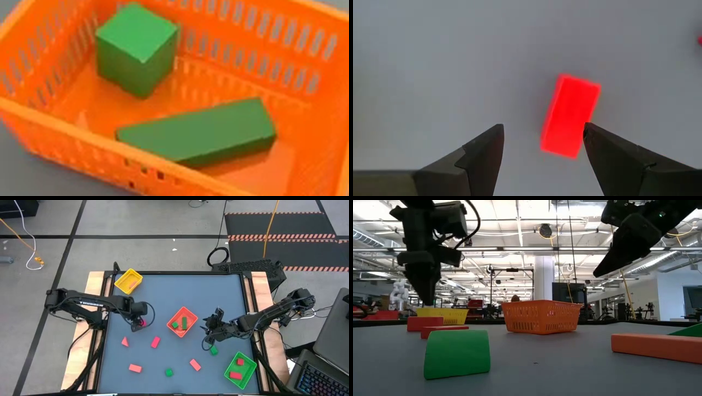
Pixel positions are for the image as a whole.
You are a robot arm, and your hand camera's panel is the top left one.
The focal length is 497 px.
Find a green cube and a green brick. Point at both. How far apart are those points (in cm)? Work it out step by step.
Green cube: at (136, 45), depth ≈ 23.0 cm
Green brick: at (196, 133), depth ≈ 22.5 cm
Offset across the image ≈ 5.0 cm
Depth offset = 23.0 - 22.5 = 0.5 cm
Distance = sqrt(offset across the image^2 + depth offset^2) = sqrt(5.0^2 + 0.5^2) = 5.0 cm
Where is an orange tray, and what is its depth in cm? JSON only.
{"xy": [184, 93], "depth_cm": 25.6}
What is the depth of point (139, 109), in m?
0.247
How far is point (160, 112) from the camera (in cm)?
24.8
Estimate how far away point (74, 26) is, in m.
0.238
